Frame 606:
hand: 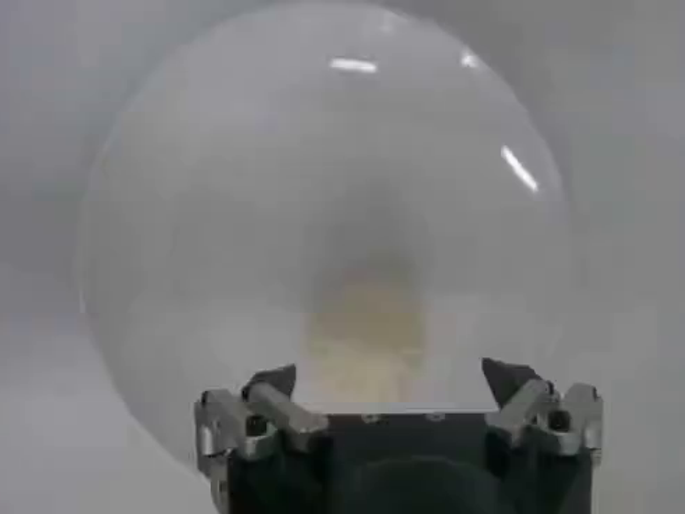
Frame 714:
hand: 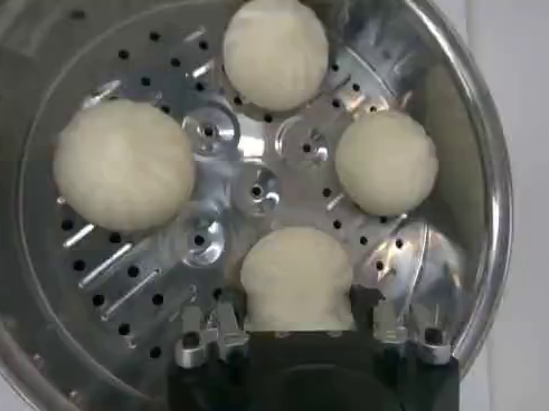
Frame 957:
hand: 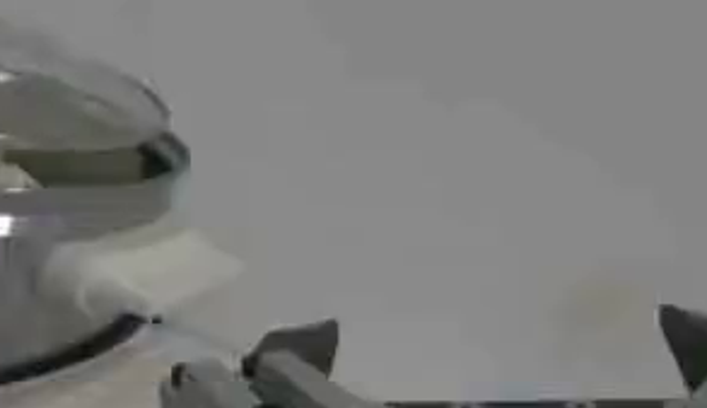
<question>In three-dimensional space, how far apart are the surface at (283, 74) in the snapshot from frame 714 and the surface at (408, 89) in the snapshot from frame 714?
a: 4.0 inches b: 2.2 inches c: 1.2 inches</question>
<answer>a: 4.0 inches</answer>
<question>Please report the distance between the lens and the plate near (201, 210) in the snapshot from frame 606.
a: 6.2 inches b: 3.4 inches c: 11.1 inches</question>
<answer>c: 11.1 inches</answer>
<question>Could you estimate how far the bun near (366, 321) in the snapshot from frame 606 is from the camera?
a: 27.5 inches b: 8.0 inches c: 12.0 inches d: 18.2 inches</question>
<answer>c: 12.0 inches</answer>
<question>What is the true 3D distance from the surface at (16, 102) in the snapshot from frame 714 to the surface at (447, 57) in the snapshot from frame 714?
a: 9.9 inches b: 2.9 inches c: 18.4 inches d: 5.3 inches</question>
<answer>a: 9.9 inches</answer>
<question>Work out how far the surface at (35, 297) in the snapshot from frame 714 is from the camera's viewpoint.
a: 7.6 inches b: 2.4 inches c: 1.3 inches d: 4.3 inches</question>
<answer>a: 7.6 inches</answer>
